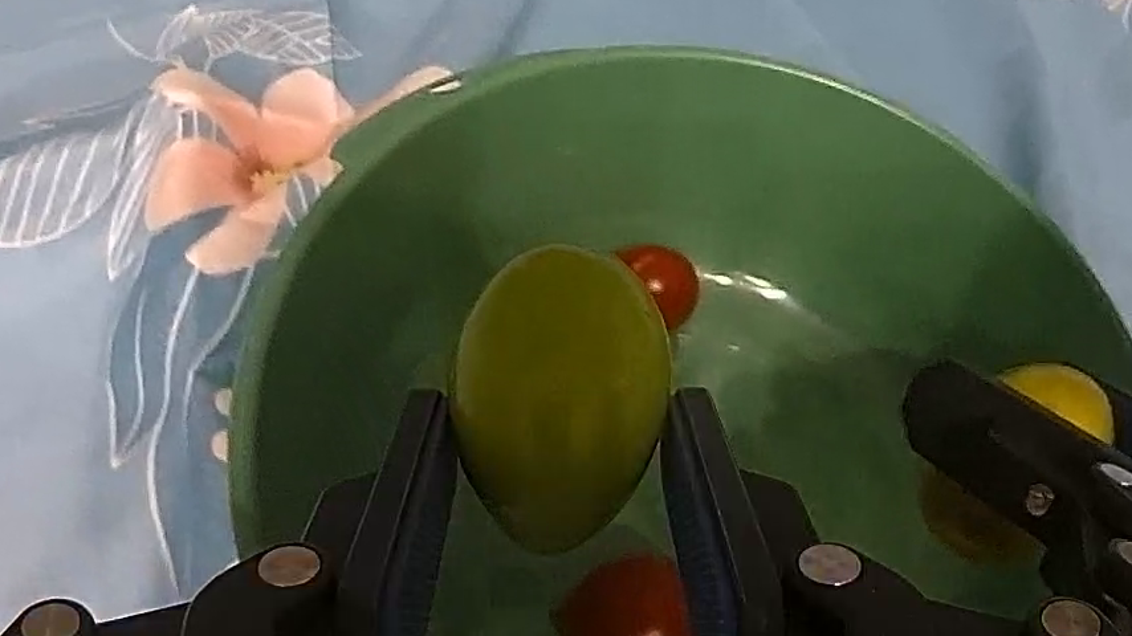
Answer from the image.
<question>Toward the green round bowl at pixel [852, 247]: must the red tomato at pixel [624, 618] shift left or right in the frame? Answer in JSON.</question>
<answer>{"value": "right"}</answer>
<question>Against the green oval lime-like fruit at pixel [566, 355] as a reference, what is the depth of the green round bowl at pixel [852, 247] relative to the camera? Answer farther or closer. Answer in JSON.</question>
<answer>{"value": "farther"}</answer>
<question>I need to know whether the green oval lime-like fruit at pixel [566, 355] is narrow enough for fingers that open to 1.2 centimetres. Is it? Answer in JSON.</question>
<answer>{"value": false}</answer>
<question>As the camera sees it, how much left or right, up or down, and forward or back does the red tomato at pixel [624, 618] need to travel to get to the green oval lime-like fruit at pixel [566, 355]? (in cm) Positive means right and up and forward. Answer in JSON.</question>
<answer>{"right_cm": -1.3, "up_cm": 7.3, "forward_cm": -5.9}</answer>
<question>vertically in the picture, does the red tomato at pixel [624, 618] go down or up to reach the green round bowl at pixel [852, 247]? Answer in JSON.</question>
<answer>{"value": "up"}</answer>
